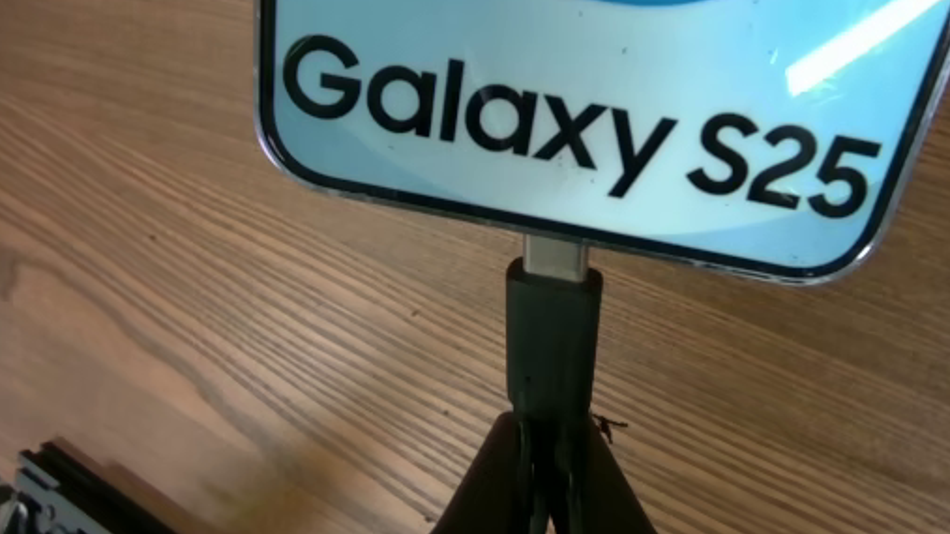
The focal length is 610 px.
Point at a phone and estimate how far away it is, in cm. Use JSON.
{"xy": [609, 51], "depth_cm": 5.8}
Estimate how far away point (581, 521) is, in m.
0.06
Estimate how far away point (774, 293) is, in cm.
24.9
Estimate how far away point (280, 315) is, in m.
0.35
